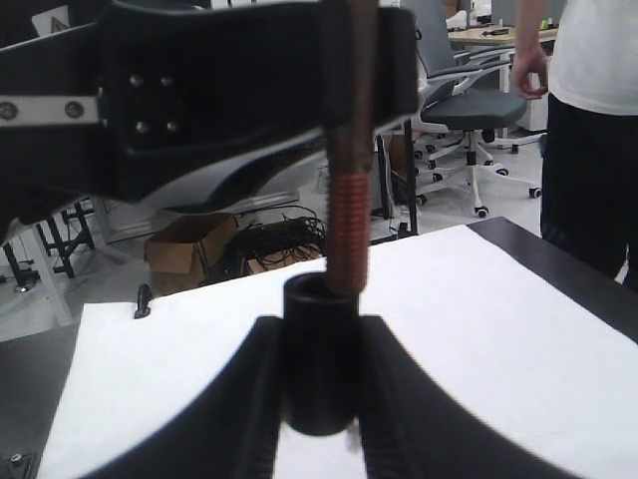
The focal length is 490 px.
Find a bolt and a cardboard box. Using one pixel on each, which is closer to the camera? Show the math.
Bolt: at (74, 109), depth: about 13.0 cm
Cardboard box: at (180, 253), depth: about 203.5 cm
Comparison: 13.0 < 203.5
Answer: bolt
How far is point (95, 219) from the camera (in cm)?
314.8
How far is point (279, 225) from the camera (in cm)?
220.6
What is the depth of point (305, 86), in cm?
8.9
